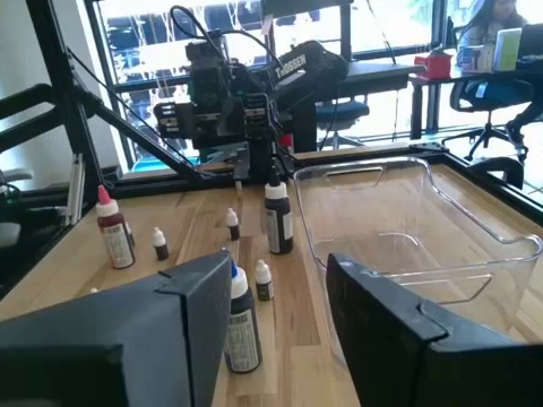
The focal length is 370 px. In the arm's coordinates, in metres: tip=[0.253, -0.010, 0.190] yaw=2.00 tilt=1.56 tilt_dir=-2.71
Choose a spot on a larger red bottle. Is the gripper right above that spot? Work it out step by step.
Larger red bottle: pixel (112, 224)
Going straight down, the gripper lands: below the picture
Error right in the picture ≈ -0.210 m
Error up in the picture ≈ 0.355 m
Picture right, in the arm's axes = (cos(yaw), sin(yaw)) = (cos(2.00), sin(2.00)) = (-0.416, 0.909)
Picture up, in the arm's axes = (-sin(yaw), cos(yaw)) = (-0.909, -0.416)
Move = error right × picture right + error up × picture up = -0.210 × (-0.416, 0.909) + 0.355 × (-0.909, -0.416) = (-0.235, -0.339) m
Goal = tip + move = (0.253, -0.010) + (-0.235, -0.339) = (0.018, -0.349) m
Length of the move = √((-0.235)² + (-0.339)²) = 0.412 m
Lined up (within 0.02 m)? 0.412 ≥ 0.02, so no
